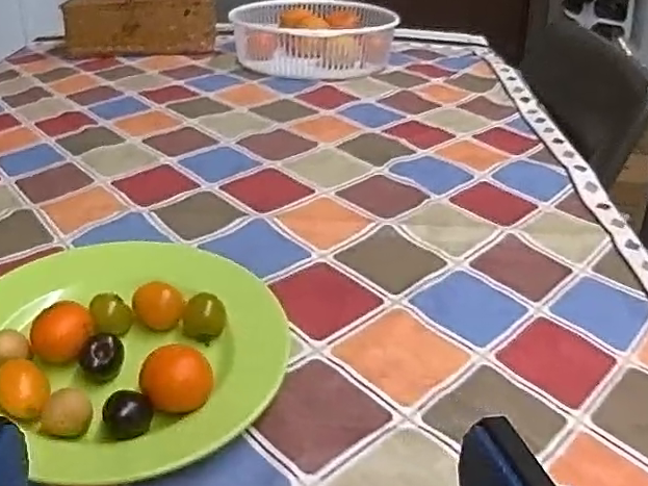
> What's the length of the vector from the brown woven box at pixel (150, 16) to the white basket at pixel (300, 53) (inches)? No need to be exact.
11 inches.
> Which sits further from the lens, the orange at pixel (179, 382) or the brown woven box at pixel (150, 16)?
The brown woven box.
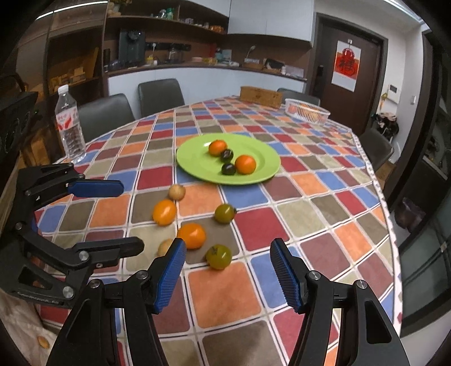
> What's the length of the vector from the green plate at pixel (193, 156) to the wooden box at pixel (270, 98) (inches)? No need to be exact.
31 inches.
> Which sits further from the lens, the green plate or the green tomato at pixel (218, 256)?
The green plate.
